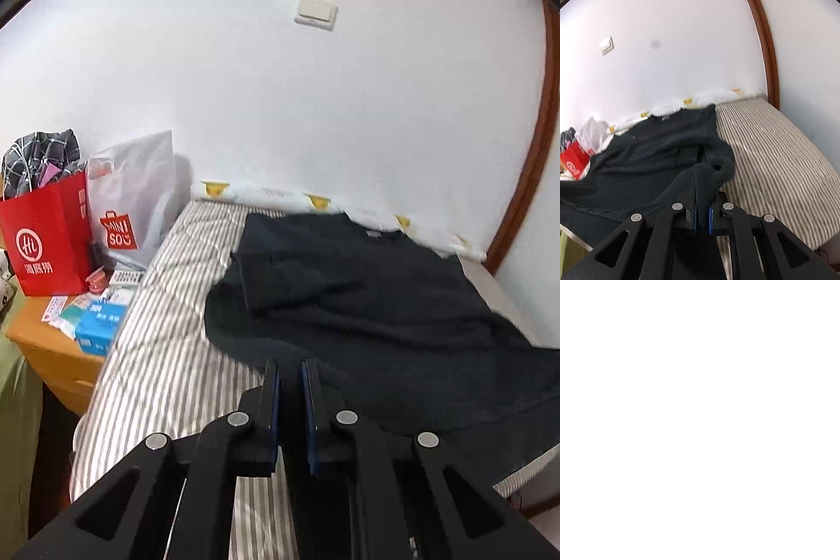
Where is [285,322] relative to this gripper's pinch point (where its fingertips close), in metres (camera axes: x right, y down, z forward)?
(0.001, 0.001, 0.151)

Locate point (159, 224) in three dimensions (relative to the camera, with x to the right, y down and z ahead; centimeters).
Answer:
(-27.0, -12.9, 54.3)

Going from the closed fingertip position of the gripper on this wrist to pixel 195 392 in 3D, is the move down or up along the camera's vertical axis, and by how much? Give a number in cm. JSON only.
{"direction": "down", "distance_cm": 6.5}

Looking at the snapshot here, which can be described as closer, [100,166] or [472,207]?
[100,166]

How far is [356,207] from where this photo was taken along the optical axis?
0.659 meters

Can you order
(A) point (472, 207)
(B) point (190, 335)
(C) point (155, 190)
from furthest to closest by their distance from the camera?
(A) point (472, 207)
(C) point (155, 190)
(B) point (190, 335)

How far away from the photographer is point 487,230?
0.734 m

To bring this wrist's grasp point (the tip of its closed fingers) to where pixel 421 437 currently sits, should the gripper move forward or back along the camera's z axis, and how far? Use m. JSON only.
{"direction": "back", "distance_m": 0.069}

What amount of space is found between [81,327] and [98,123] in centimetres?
53.8

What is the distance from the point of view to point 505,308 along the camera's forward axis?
477 mm

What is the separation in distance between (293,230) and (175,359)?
318 mm

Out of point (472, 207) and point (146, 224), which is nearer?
point (146, 224)

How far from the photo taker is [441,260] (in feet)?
1.731

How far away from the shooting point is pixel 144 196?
1.611ft

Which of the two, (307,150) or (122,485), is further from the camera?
(307,150)

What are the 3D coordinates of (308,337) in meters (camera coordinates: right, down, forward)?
(0.029, 0.060, 0.268)

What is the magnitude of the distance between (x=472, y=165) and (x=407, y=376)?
30.13 inches

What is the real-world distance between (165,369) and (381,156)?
0.672 m

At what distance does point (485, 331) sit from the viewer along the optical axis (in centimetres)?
31.5

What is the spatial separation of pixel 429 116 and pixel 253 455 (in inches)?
32.07

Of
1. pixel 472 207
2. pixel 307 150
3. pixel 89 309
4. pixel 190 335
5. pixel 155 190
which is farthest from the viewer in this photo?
pixel 472 207

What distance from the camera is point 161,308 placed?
0.310 meters

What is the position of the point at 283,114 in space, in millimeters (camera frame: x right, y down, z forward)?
(3, -393, 540)

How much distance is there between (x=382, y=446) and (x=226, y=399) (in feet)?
0.680

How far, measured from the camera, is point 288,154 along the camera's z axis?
23.16 inches

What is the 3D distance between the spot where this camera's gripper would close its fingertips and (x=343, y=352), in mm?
145

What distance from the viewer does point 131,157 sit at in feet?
1.407
